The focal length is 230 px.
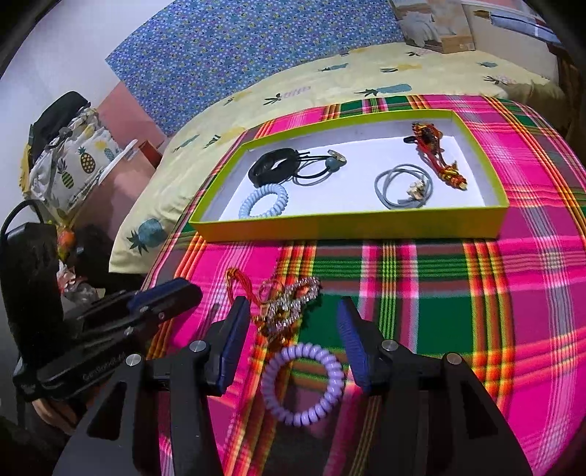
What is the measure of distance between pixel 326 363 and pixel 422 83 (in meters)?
0.732

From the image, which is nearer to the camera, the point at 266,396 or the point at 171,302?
the point at 266,396

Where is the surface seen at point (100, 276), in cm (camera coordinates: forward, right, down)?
(76.5, -89.3, 14.3)

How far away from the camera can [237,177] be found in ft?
0.939

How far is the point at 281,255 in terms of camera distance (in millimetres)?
186

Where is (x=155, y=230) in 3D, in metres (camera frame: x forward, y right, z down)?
(0.556, -0.387, -0.045)

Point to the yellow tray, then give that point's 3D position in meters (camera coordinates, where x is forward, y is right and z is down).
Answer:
(348, 230), at (0.156, 0.040, -0.011)

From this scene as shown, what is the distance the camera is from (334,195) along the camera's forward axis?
0.200 meters

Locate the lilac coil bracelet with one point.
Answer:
(303, 383)

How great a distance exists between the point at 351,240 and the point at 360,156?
0.110 m

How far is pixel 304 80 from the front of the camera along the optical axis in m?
0.826

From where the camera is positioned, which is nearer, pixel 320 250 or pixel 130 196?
pixel 320 250

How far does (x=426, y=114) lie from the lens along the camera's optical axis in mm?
182

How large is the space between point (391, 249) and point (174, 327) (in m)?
0.203

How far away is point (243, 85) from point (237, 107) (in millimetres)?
360

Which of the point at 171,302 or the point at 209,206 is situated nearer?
the point at 171,302

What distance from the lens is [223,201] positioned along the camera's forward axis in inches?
10.40

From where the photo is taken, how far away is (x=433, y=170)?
0.170 metres

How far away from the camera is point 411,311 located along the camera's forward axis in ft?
0.392
